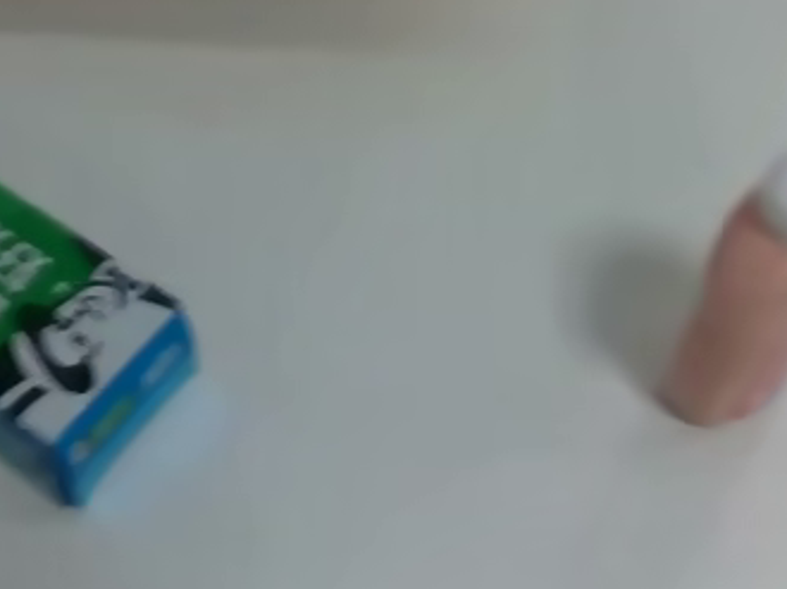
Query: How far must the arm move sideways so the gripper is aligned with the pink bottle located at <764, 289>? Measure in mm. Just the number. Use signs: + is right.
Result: 93
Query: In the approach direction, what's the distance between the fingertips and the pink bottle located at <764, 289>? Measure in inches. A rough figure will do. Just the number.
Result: 10
